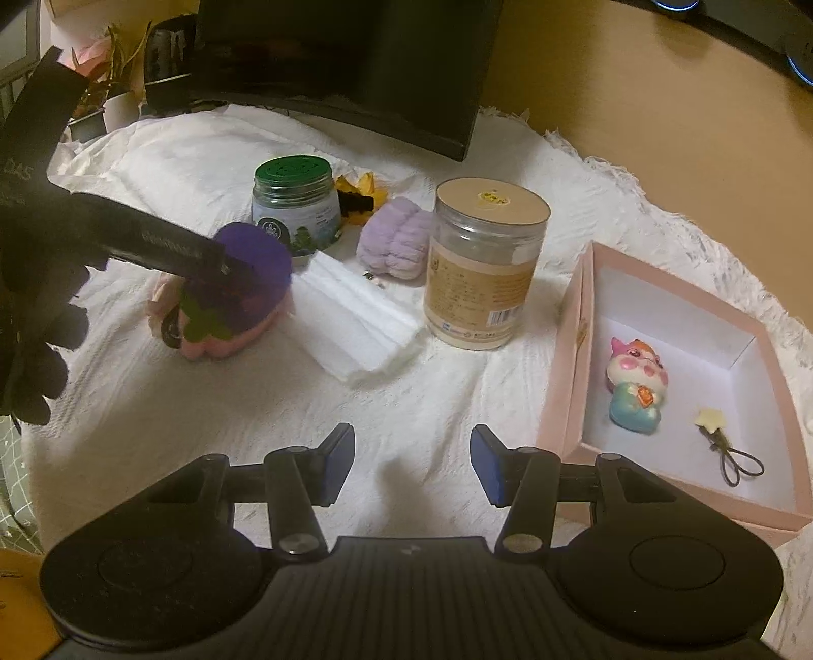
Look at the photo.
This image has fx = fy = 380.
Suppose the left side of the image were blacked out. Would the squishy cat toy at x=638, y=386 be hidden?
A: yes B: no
B
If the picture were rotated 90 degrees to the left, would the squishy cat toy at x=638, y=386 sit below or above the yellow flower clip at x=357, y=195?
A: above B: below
A
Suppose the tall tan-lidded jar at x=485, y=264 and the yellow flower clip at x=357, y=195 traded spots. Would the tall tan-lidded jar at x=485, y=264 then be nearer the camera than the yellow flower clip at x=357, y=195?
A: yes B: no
B
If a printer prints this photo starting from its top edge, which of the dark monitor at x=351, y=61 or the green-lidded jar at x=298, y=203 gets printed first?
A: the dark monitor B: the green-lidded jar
A
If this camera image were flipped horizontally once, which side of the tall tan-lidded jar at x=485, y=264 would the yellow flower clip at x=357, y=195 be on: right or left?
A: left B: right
B
